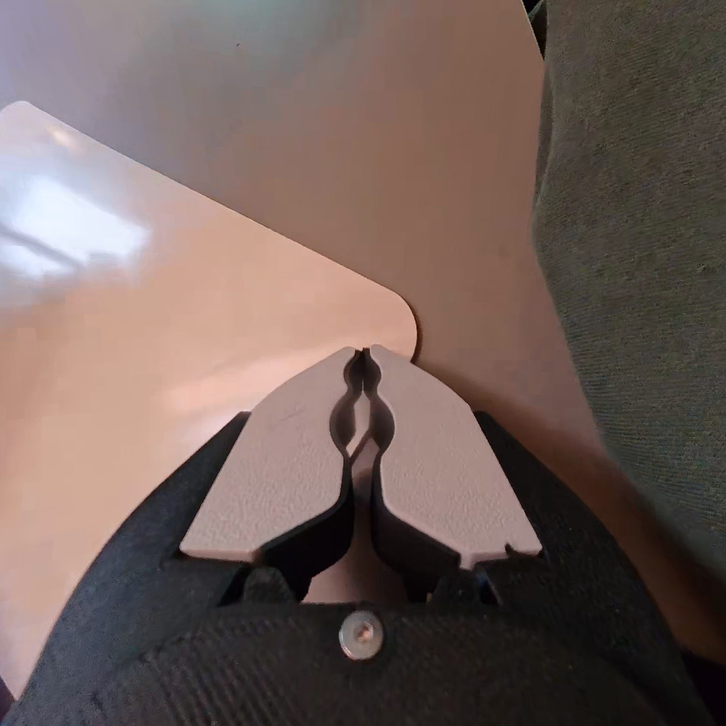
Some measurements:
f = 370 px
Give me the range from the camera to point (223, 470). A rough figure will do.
78 mm

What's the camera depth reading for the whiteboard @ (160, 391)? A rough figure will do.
173 mm

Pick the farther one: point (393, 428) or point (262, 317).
point (262, 317)

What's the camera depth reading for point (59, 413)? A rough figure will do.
186 mm

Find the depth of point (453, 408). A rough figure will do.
96 mm

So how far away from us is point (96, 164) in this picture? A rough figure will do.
219 mm

